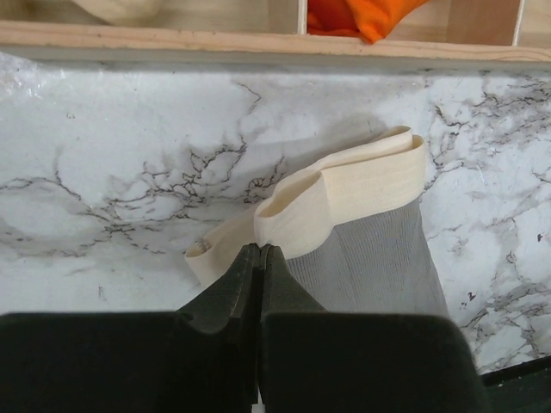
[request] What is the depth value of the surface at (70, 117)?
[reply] 15.9 cm
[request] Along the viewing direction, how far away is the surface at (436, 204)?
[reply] 24.2 cm
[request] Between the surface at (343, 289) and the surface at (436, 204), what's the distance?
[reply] 9.1 cm
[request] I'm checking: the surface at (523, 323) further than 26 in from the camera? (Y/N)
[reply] N
